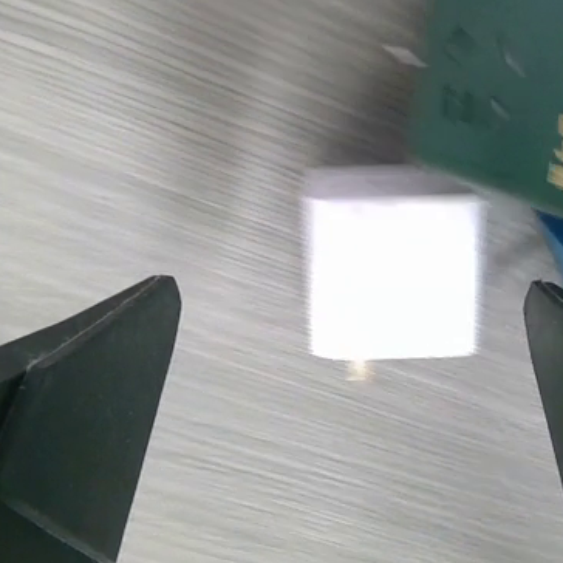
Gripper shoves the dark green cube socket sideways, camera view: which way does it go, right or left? right
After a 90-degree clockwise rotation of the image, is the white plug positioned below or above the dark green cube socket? above
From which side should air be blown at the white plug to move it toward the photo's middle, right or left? right
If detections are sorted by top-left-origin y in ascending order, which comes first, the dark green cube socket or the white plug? the dark green cube socket
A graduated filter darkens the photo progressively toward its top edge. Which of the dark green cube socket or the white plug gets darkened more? the dark green cube socket
